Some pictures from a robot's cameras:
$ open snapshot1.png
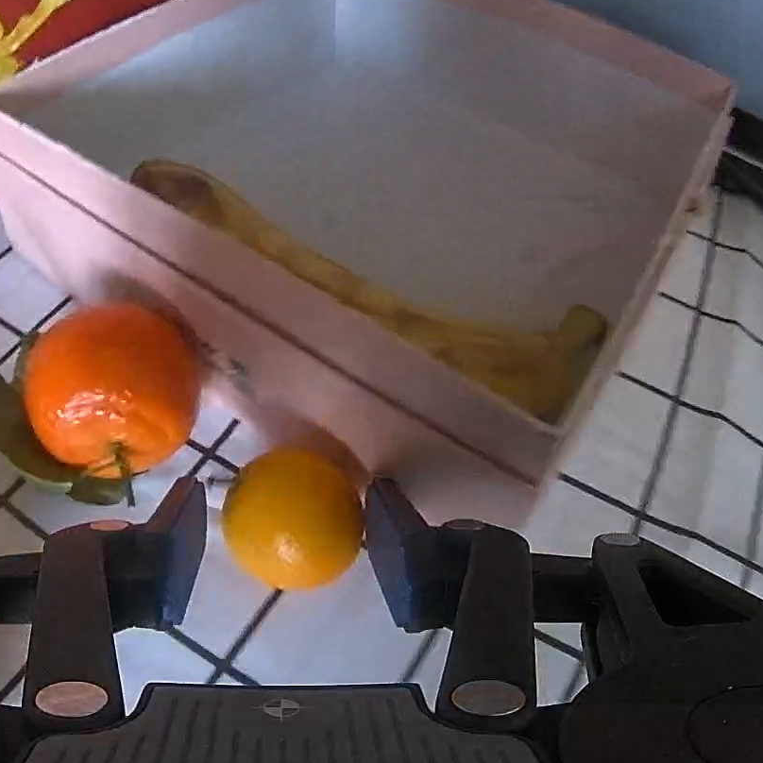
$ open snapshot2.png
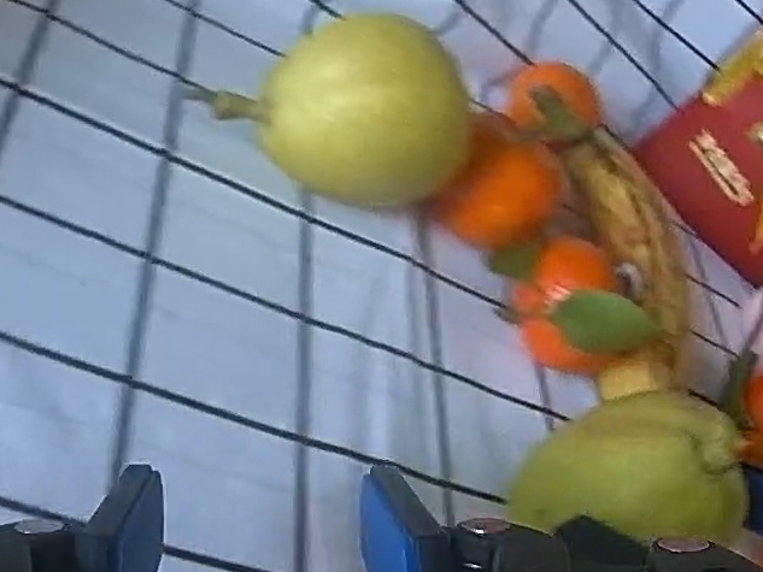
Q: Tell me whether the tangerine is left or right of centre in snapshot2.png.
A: right
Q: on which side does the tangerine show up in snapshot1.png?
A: left
